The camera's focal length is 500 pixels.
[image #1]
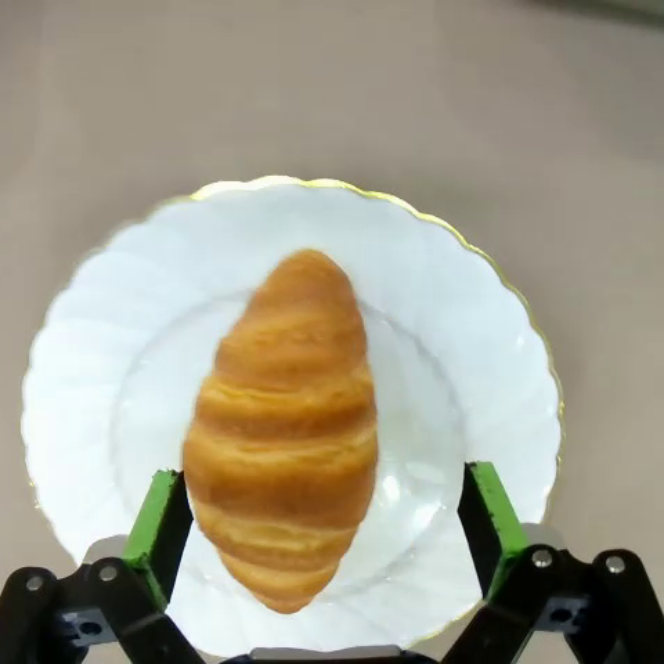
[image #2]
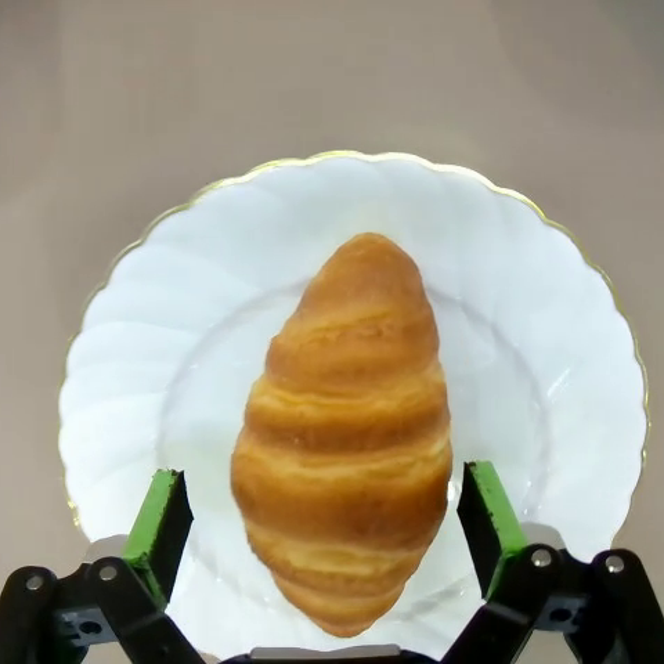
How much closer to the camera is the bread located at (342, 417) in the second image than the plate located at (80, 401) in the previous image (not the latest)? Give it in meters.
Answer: 0.055
